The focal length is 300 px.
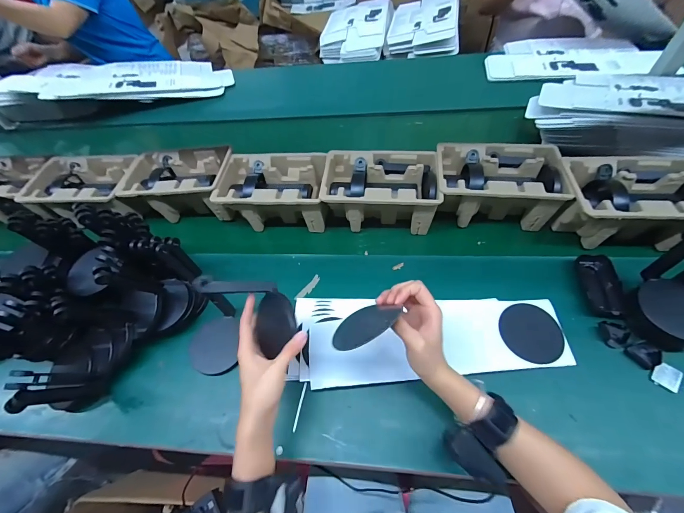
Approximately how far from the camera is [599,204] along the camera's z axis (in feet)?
1.653

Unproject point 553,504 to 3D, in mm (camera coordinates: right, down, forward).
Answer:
(234, 273, 334)

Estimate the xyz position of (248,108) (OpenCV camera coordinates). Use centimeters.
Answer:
(-32.3, -51.4, 104.9)

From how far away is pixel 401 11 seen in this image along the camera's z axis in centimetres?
135.3

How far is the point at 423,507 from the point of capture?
0.532m

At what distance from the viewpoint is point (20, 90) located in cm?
101.3

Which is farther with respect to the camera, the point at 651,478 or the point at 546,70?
the point at 546,70

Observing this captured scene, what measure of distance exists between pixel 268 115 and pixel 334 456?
0.971 m

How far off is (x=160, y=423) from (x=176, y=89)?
1.057 meters

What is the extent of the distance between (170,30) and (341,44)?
1264 mm

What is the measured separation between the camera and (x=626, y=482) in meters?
0.383

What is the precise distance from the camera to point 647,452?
0.393 meters

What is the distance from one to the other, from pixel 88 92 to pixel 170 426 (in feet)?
3.712

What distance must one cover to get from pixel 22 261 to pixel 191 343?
0.410m

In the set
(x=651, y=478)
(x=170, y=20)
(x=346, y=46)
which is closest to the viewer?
(x=651, y=478)

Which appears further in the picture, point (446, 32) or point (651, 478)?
point (446, 32)

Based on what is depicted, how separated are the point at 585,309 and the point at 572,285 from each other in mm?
44

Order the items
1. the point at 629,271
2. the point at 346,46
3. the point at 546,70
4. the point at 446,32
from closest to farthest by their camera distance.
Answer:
the point at 629,271, the point at 546,70, the point at 446,32, the point at 346,46

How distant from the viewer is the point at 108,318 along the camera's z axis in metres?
0.529

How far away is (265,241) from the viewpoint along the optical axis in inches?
27.65

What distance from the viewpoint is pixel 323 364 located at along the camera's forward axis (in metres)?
0.475

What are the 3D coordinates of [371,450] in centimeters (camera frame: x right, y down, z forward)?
(4.2, 27.2, 42.4)

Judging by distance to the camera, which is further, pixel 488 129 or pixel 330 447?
pixel 488 129
